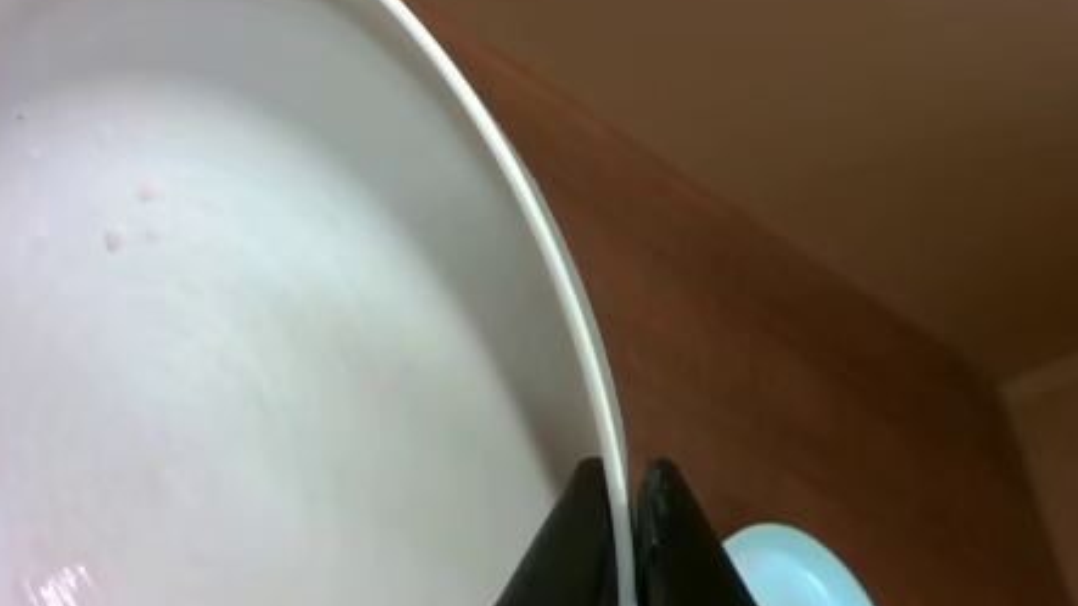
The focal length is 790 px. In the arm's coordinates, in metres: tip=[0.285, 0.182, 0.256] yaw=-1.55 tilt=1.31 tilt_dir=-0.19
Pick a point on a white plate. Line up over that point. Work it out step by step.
White plate: at (173, 305)
Going straight down, the gripper lands at: (462, 584)
Gap right in the picture ~ -0.051 m
Gap up in the picture ~ 0.037 m
Picture right, in the arm's axes = (cos(yaw), sin(yaw)) = (cos(-1.55), sin(-1.55)) = (0.021, -1.000)
Picture up, in the arm's axes = (-sin(yaw), cos(yaw)) = (1.000, 0.021)
Move = gap right * picture right + gap up * picture up = -0.051 * (0.021, -1.000) + 0.037 * (1.000, 0.021) = (0.036, 0.052) m
Goal = tip + move = (0.285, 0.182) + (0.036, 0.052) = (0.321, 0.234) m
Length of the move = sqrt(0.036**2 + 0.052**2) = 0.063 m
Lined up to begin with (within 0.02 m)? 0.063 >= 0.02, so no
